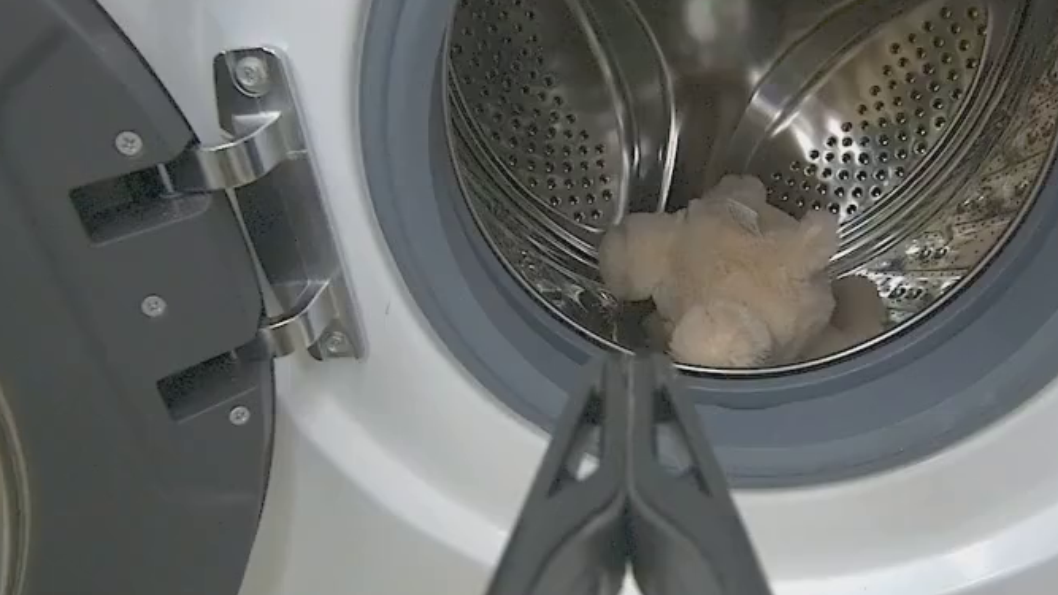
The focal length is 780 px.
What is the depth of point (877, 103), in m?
0.693
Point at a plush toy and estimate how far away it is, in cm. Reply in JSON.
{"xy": [724, 261], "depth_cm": 54.8}
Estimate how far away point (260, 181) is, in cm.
32.5
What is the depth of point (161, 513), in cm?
30.4
